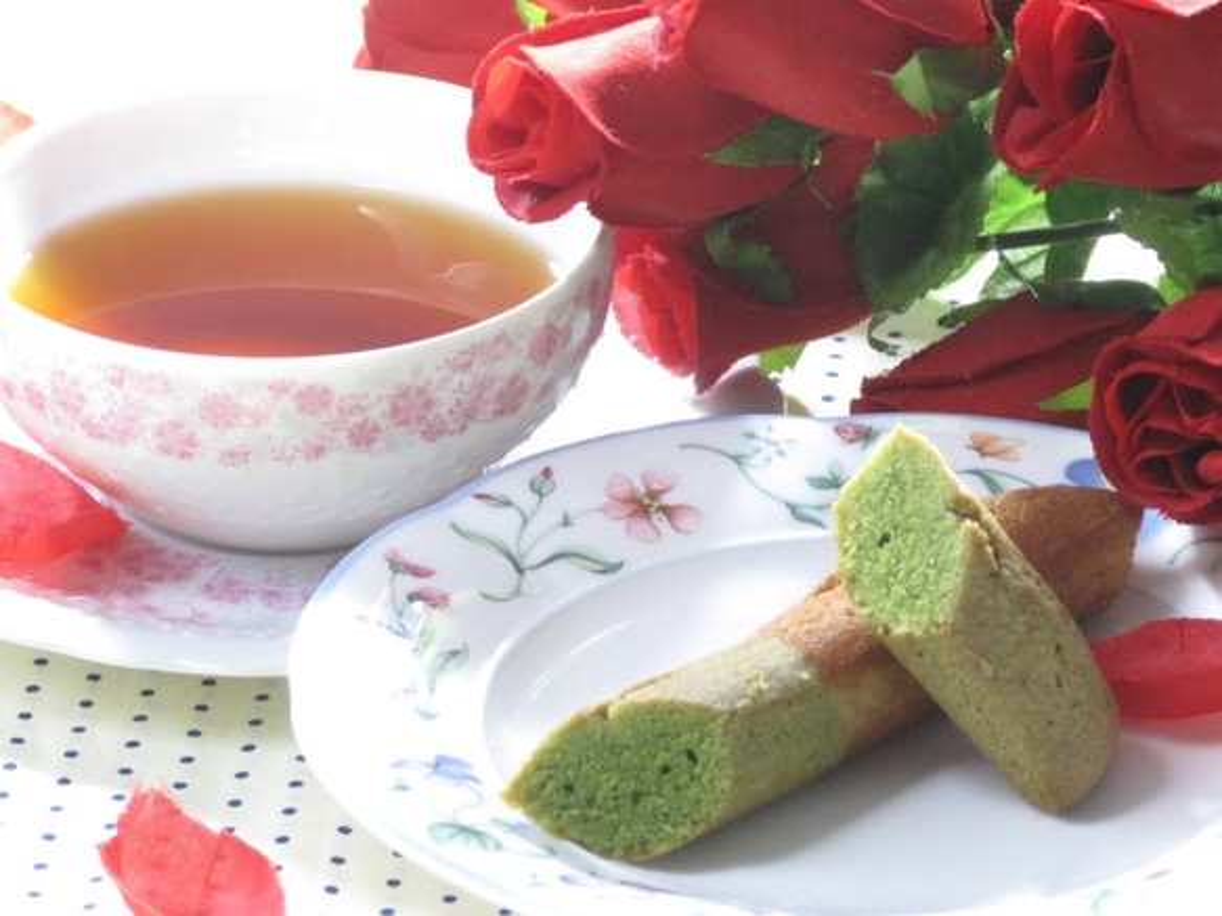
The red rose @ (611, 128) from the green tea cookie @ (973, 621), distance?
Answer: Roughly 4.3 in
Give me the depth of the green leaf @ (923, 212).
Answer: Roughly 23.6 in
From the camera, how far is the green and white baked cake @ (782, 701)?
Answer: Roughly 20.6 in
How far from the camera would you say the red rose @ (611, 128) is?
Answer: Roughly 22.4 in
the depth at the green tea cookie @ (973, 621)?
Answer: Roughly 20.5 in
